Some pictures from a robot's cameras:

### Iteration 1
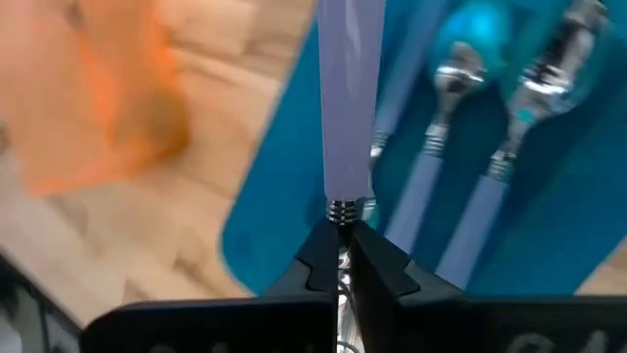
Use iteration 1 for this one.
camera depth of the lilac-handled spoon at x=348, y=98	0.083 metres.
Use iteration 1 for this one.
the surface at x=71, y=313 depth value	0.357 metres.

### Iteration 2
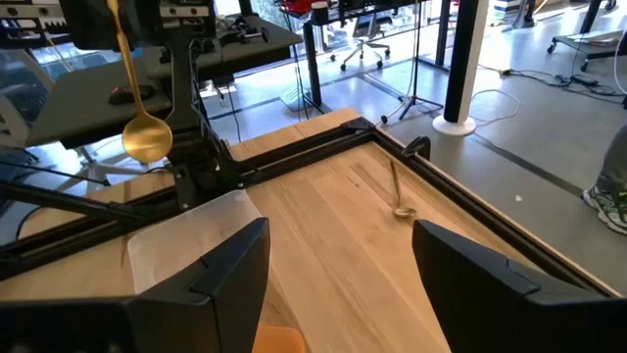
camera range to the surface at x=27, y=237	0.560 metres.
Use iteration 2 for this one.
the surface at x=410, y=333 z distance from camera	0.380 metres.
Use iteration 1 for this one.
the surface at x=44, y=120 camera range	0.338 metres.
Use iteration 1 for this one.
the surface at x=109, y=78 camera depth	0.284 metres.
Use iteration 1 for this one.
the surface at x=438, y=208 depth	0.176 metres.
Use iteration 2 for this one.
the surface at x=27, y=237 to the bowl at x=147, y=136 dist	0.493 metres.
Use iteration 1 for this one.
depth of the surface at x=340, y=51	0.077 metres.
